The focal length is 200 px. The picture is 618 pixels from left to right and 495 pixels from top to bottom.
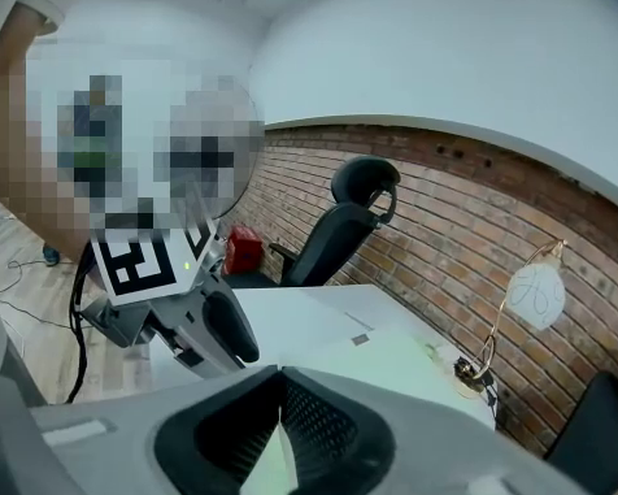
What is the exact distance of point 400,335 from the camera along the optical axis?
1.661ft

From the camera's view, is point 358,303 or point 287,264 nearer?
point 358,303

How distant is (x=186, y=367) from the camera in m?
0.126

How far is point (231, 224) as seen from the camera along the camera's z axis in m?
2.141

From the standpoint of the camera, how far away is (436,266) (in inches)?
27.11

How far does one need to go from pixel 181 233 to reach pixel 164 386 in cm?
20.4

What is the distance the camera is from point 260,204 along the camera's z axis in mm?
1686

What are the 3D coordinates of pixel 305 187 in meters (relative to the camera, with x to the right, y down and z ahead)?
(-0.017, -0.386, 1.268)

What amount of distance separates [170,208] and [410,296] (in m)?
0.835

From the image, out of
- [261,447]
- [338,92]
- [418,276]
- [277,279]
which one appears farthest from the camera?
[277,279]

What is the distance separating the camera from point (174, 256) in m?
0.099

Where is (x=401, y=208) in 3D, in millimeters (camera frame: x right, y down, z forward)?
(394, -169, 816)

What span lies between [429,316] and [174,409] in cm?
83.3

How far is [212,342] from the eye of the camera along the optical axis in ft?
0.452

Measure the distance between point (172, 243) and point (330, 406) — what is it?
0.116 meters

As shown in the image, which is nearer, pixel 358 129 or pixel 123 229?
pixel 123 229

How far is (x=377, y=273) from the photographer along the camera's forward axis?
33.91 inches
